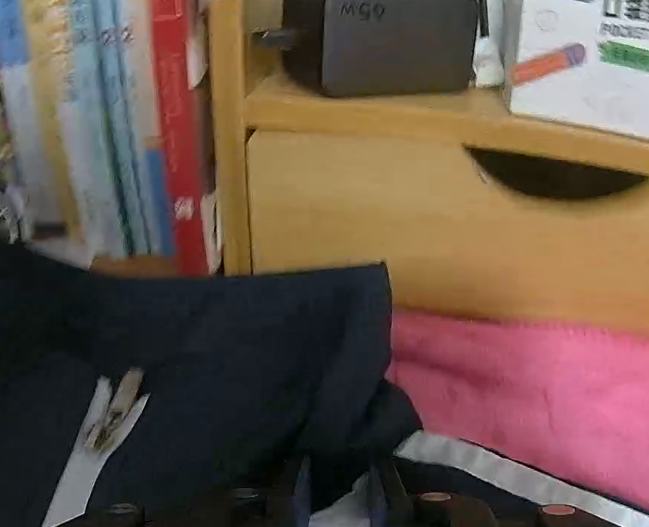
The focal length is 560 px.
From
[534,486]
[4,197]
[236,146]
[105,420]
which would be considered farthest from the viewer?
[4,197]

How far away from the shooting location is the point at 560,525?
77mm

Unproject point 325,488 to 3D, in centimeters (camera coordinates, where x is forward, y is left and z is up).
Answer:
(13.6, 0.0, -5.7)

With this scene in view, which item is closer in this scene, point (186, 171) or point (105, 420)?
point (105, 420)

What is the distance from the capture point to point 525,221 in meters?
0.186

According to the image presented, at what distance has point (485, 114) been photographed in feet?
0.585

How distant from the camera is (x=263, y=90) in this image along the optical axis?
0.190m

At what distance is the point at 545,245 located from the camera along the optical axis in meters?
0.188

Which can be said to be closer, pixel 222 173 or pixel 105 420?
pixel 105 420

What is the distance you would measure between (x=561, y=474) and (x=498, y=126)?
0.112 meters

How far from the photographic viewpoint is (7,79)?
0.778ft

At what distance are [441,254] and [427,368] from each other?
0.040 m

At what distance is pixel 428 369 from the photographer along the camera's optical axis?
0.189 meters

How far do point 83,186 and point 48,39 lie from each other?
75 millimetres

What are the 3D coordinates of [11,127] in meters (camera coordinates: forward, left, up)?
(0.249, 0.157, 0.073)

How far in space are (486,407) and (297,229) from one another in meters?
0.089

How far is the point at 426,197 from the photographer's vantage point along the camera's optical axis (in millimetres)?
188

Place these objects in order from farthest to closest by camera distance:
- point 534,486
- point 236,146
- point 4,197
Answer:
1. point 4,197
2. point 236,146
3. point 534,486

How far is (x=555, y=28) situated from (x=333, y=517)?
0.166m

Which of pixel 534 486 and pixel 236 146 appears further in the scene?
pixel 236 146

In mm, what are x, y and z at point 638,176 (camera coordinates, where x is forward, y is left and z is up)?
(173, -108, 33)

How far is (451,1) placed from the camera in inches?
7.33

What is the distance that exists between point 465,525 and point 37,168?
257 mm
